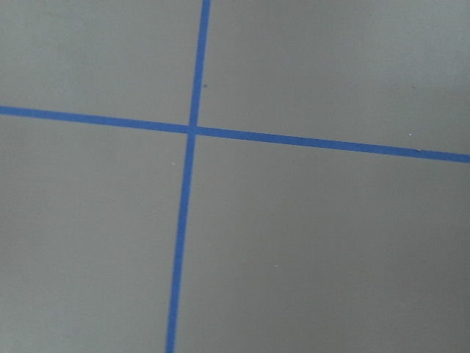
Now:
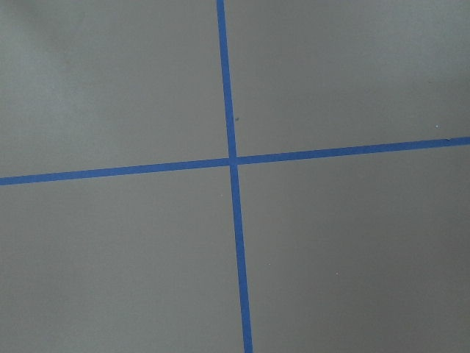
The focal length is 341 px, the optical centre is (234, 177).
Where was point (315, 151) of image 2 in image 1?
[280, 136]
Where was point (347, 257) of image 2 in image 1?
[289, 251]
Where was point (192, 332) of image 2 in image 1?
[115, 297]
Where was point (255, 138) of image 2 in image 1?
[221, 110]
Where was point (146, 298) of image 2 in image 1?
[74, 255]
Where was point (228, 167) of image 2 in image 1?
[185, 135]
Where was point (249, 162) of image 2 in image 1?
[209, 134]
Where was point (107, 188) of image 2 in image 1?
[54, 133]
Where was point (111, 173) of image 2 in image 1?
[62, 118]
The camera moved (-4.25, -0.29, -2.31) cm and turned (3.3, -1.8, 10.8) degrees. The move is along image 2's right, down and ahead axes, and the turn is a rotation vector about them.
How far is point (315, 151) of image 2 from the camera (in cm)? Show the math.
In image 1: (280, 136)
Lens distortion: small
With the camera's turn undone = (280, 136) rotated by (-3.3, 1.8, -10.8) degrees = (284, 147)
Shift in x = 284 - 315 = -31 px
Pixels from centre = 284 - 234 = 50 px
Depth = (focal length · move right - pixels from centre · move ahead) / shift = (341 · (-4.25) - 50 · (-2.31)) / (-31) = (-1449.25 - (-115.5)) / (-31) = -1333.75 / (-31) = 43.0 cm
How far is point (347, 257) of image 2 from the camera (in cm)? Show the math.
In image 1: (289, 251)
Lens distortion: small
With the camera's turn undone = (289, 251) rotated by (-3.3, 1.8, -10.8) degrees = (316, 259)
Shift in x = 316 - 347 = -31 px
Pixels from centre = 316 - 234 = 82 px
Depth = (focal length · move right - pixels from centre · move ahead) / shift = (341 · (-4.25) - 82 · (-2.31)) / (-31) = (-1449.25 - (-189.42)) / (-31) = -1259.83 / (-31) = 40.6 cm
